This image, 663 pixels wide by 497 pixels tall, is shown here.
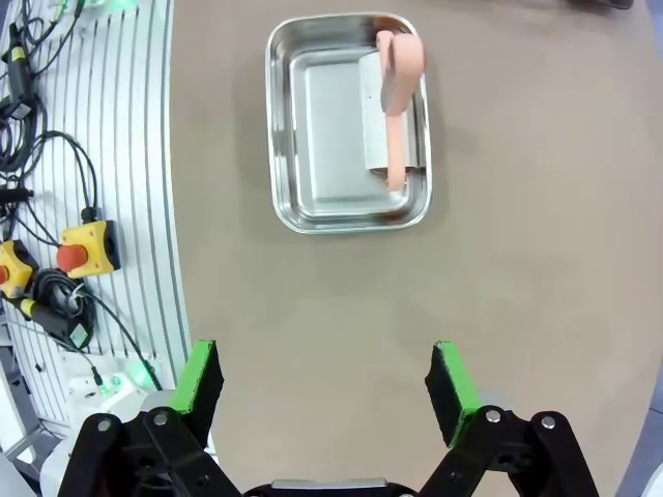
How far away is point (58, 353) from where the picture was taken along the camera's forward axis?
56.5 centimetres

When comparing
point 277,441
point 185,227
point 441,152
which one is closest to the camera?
point 441,152

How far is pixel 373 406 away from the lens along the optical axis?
1.243ft

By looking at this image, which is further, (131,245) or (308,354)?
(131,245)

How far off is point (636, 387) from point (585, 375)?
10.8 centimetres

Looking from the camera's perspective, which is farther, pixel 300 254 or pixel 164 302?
pixel 164 302

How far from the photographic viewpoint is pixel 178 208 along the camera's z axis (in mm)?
360

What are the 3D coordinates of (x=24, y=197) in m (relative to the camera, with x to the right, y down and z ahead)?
(-0.513, -0.097, 0.467)

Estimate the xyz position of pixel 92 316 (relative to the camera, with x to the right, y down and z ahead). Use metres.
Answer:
(-0.409, 0.104, 0.543)

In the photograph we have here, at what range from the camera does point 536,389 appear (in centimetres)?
36.5

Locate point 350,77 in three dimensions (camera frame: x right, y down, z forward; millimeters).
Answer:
(17, -170, 330)

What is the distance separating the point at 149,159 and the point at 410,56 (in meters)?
0.462

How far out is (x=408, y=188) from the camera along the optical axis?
331 millimetres

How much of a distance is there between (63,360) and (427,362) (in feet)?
2.099

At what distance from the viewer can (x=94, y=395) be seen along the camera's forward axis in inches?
20.34

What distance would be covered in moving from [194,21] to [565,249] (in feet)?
1.515

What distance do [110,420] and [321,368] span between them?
306mm

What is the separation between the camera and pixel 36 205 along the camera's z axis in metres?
0.522

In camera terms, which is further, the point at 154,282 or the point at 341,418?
the point at 154,282

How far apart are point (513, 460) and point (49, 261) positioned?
2.359ft

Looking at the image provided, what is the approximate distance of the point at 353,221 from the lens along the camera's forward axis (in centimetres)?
32.1

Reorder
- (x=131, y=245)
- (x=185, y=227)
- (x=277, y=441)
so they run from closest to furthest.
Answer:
(x=185, y=227) < (x=277, y=441) < (x=131, y=245)

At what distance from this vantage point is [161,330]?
54.5 cm
